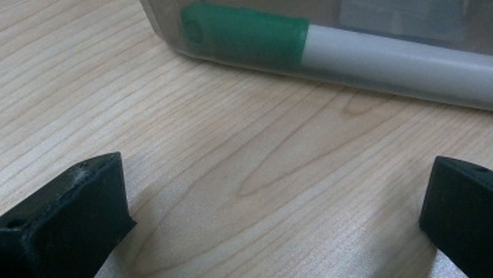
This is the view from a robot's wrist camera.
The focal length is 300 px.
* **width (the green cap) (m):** 0.020
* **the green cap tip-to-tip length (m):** 0.042
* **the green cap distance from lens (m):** 0.103
